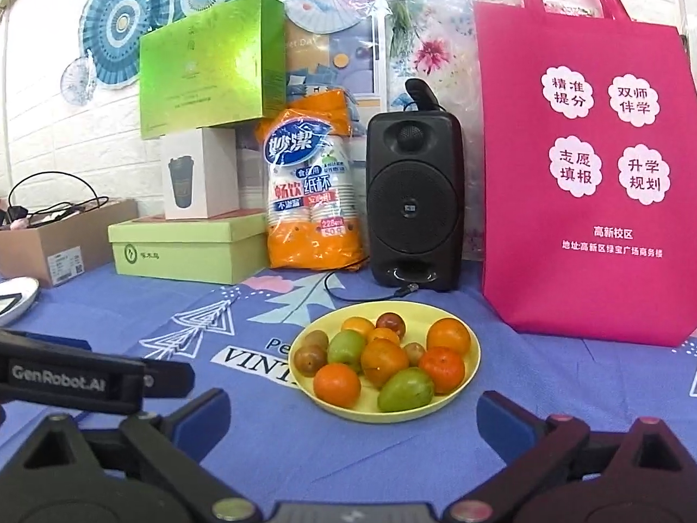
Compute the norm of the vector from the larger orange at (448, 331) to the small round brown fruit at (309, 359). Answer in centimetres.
13.3
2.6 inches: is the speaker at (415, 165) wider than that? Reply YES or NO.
YES
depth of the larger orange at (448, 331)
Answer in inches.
14.6
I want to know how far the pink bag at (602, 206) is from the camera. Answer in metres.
0.382
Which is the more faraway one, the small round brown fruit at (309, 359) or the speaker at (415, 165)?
speaker
